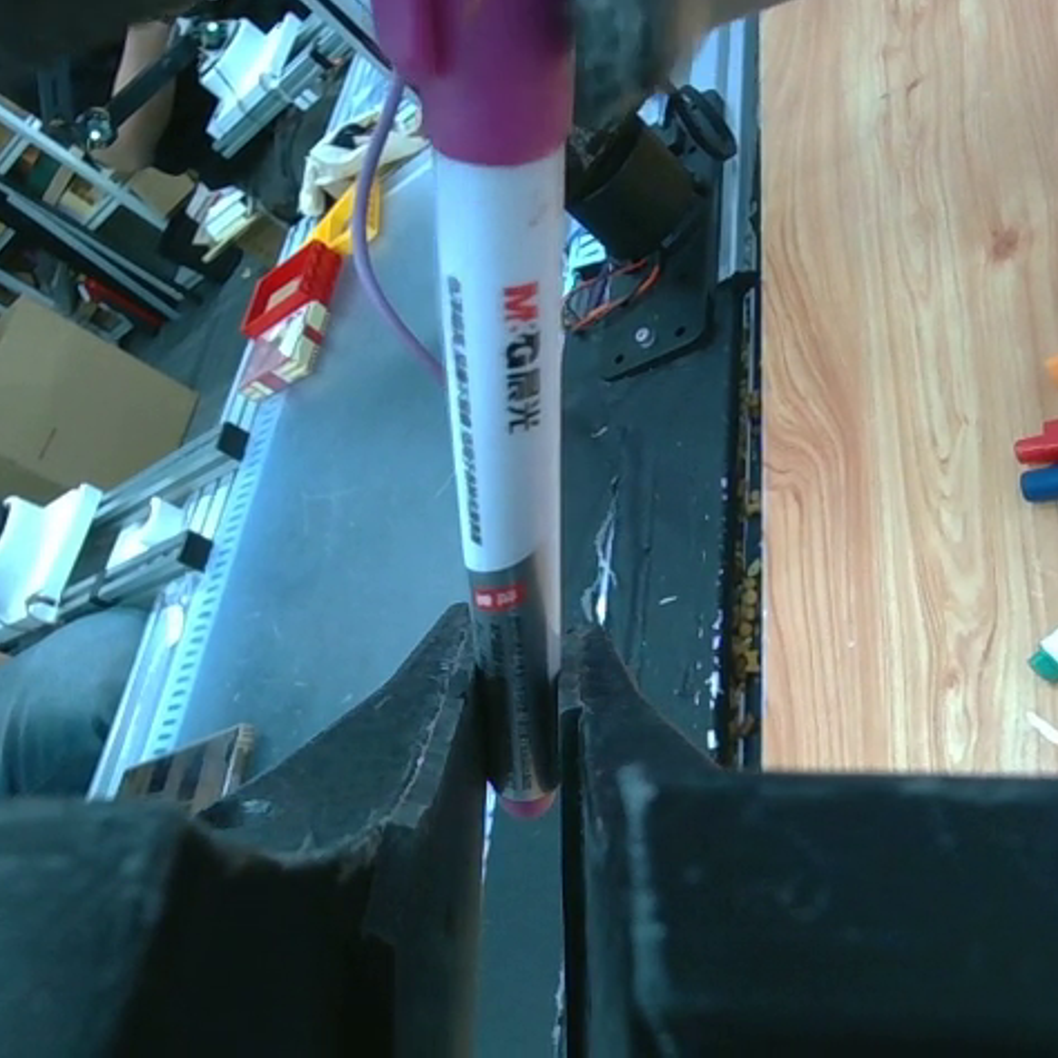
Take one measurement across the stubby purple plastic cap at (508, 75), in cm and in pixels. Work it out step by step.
Actual size ≈ 1.2 cm
Endpoints: (402, 75), (572, 75)
Apparent size = 572 - 402 = 170 px
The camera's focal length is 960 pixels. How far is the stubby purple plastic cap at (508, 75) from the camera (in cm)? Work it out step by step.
Distance = focal length × actual size / apparent size = 960 × 1.2 / 170 = 6.8 cm
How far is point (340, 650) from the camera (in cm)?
58.8
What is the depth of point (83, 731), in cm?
84.6
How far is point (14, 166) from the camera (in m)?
4.099
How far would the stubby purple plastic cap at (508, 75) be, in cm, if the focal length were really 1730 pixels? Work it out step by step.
Distance = focal length × actual size / apparent size = 1730 × 1.2 / 170 = 12.2 cm
